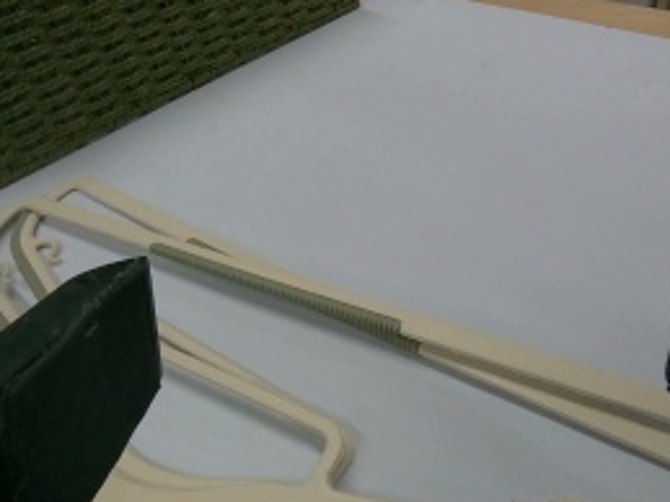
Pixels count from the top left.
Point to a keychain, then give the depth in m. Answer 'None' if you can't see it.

None

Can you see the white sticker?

no

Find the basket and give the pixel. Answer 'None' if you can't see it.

(112, 37)

